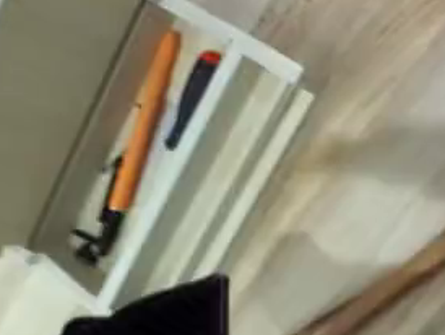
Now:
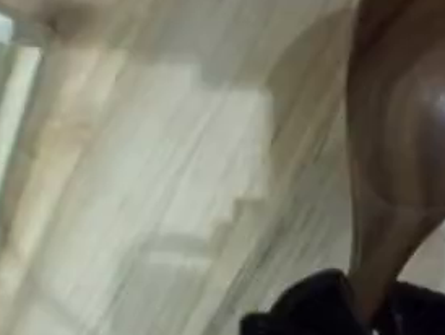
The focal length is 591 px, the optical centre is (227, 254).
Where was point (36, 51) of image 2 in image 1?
[311, 95]
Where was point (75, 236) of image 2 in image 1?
[304, 249]
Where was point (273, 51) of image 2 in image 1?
out of view
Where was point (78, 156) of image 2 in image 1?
[323, 184]
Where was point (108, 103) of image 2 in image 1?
[356, 143]
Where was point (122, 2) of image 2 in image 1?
[386, 65]
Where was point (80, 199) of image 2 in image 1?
[316, 219]
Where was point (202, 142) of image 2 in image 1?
[431, 185]
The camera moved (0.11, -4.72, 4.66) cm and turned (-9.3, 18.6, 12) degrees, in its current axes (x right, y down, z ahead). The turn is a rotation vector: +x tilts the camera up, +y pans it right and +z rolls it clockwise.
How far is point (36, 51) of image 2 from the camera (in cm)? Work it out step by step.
Same point in image 1: (311, 95)
Lens distortion: small
Corrected for the turn = (311, 95) rotated by (9.3, -18.6, -12) degrees = (69, -12)
Parallax in y = -12 - 51 = -63 px
Pixels from centre = -12 - 254 = -266 px
Depth = (focal length * move down - pixels from centre * move ahead) / parallax = (591 * (-4.72) - (-266) * 4.66) / (-63) = (-2789.52 - (-1239.56)) / (-63) = -1549.96 / (-63) = 24.6 cm
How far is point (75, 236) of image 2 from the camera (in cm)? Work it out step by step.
Same point in image 1: (304, 249)
Lens distortion: small
Corrected for the turn = (304, 249) rotated by (9.3, -18.6, -12) degrees = (98, 155)
Parallax in y = 155 - 236 = -81 px
Pixels from centre = 155 - 254 = -99 px
Depth = (focal length * move down - pixels from centre * move ahead) / parallax = (591 * (-4.72) - (-99) * 4.66) / (-81) = (-2789.52 - (-461.34)) / (-81) = -2328.18 / (-81) = 28.7 cm
